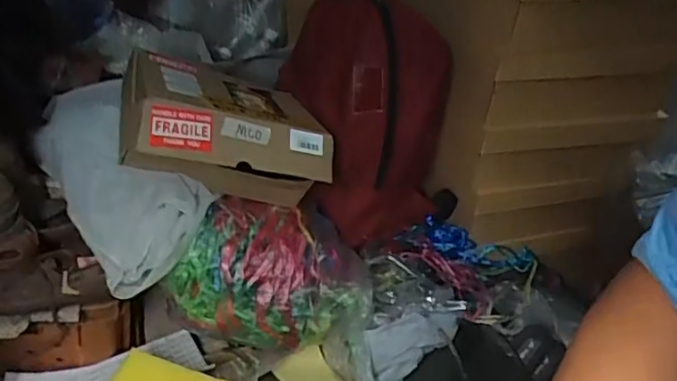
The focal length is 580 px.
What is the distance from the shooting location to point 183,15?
1129 mm

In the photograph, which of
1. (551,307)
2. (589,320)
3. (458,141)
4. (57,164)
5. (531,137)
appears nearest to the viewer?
(589,320)

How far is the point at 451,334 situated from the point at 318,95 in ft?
1.398

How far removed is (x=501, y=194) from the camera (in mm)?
930

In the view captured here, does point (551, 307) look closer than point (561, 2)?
No

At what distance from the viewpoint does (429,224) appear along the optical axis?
37.79 inches

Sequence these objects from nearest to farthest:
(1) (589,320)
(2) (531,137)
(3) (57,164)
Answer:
(1) (589,320)
(3) (57,164)
(2) (531,137)

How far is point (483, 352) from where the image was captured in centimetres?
89.9

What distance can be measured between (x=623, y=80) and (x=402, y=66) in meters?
0.326

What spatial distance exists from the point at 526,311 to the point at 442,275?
0.515 feet

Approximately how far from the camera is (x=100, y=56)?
1.018 metres

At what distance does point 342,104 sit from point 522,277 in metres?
0.451

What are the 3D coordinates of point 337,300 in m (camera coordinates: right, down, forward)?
(-0.002, 0.154, 0.808)

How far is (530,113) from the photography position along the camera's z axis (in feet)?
2.729

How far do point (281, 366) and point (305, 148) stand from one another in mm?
392

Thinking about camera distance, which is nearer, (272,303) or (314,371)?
(272,303)

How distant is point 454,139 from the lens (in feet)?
3.695

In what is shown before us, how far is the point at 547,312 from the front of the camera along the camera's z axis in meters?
0.956

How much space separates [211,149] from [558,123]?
512 millimetres

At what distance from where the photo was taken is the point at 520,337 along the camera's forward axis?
0.941m

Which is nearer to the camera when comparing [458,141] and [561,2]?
[561,2]

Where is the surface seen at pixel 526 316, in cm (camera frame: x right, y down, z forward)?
(31.0, 20.8, 95.5)

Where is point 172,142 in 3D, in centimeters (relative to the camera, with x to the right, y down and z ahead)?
(-19.7, -5.7, 68.7)
